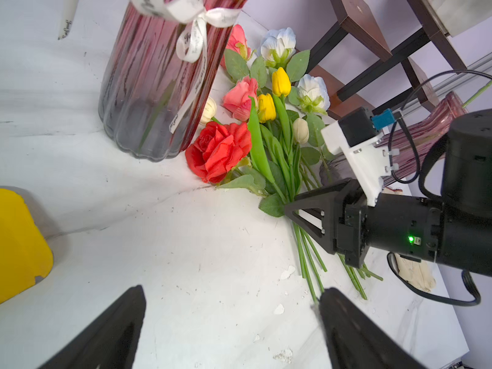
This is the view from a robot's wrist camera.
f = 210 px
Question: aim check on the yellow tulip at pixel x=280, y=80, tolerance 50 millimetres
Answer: no

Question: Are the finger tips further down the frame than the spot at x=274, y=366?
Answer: no

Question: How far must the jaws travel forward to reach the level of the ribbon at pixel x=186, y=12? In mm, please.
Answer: 53

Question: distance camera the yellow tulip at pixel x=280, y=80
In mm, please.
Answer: 383

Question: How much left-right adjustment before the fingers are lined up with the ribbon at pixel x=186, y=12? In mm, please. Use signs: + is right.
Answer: -22

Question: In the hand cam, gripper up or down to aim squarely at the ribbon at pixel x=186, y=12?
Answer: up

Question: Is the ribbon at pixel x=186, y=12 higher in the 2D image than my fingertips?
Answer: yes

